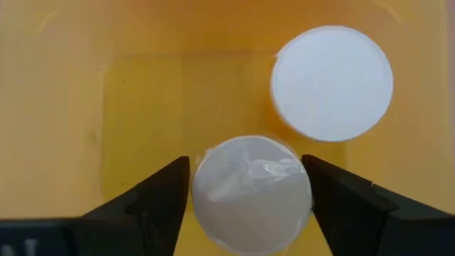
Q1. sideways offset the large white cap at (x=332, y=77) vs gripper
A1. Right: 29 millimetres

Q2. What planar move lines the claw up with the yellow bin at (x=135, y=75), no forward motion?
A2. Left: 75 millimetres and up: 33 millimetres

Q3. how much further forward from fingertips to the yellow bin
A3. Around 68 millimetres

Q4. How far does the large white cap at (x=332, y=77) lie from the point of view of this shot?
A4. Around 85 millimetres

